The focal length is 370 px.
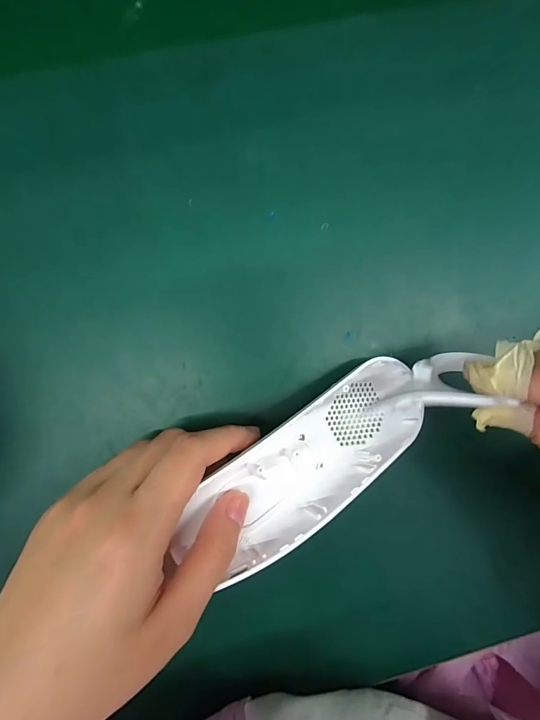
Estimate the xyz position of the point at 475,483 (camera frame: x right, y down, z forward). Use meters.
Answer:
(0.137, 0.082, 0.243)

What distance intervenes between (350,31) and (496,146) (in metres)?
0.169

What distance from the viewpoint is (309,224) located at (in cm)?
38.7

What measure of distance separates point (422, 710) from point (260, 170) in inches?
17.24

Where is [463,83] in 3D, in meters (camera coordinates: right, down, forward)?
(0.155, -0.222, 0.294)

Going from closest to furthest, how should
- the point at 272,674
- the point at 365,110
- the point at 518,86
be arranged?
the point at 272,674
the point at 518,86
the point at 365,110

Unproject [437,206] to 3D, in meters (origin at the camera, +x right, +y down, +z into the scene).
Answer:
(0.148, -0.136, 0.323)

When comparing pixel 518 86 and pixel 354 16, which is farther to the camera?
pixel 354 16

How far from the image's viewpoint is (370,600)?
0.239m

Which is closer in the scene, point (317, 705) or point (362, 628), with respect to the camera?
point (317, 705)

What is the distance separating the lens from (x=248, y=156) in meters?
0.372

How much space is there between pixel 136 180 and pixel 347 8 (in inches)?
9.39

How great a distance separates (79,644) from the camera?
0.424 ft

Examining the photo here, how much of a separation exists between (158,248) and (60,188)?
0.093m

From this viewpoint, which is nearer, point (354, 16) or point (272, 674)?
point (272, 674)

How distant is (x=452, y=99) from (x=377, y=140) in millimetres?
65

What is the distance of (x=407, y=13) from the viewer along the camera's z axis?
30.6 centimetres

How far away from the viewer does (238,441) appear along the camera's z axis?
17.9cm

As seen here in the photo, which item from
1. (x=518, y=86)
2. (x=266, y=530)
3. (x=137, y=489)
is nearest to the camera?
(x=137, y=489)

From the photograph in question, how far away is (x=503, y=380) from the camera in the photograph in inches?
5.57

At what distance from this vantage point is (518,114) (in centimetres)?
26.9

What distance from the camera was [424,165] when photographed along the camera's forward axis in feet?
1.070

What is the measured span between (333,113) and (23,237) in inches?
11.60
